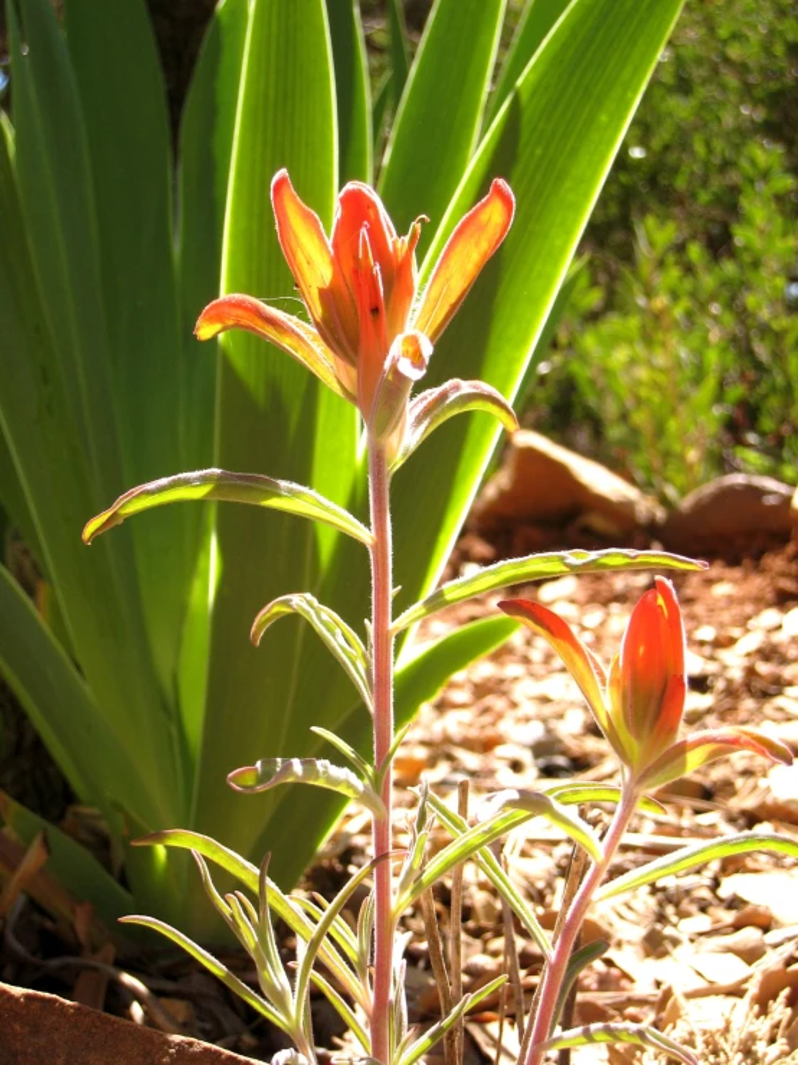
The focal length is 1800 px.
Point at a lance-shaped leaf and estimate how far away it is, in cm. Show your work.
Position in the image: (540, 574)
Edges: (393, 623), (705, 562)
Size in pixels = √((705 - 393)² + (623 - 562)²) = 318 px
True size ≈ 4.9 cm
Distance from the camera = focal length · true size / size in pixels = 1800 · 4.9 / 318 = 27.7 cm
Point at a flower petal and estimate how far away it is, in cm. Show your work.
Position in the image: (314, 268)
Edges: (277, 173), (353, 362)
Size in pixels = √((353 - 277)² + (362 - 173)²) = 204 px
True size ≈ 3.0 cm
Distance from the camera = focal length · true size / size in pixels = 1800 · 3.0 / 204 = 26.5 cm
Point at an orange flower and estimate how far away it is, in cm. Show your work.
Position in the image: (366, 294)
Edges: (199, 337), (510, 222)
Size in pixels = √((510 - 199)² + (337 - 222)²) = 332 px
True size ≈ 5.0 cm
Distance from the camera = focal length · true size / size in pixels = 1800 · 5.0 / 332 = 27.1 cm
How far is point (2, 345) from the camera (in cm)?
39.6
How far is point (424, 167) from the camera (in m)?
0.419
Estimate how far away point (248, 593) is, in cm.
39.3
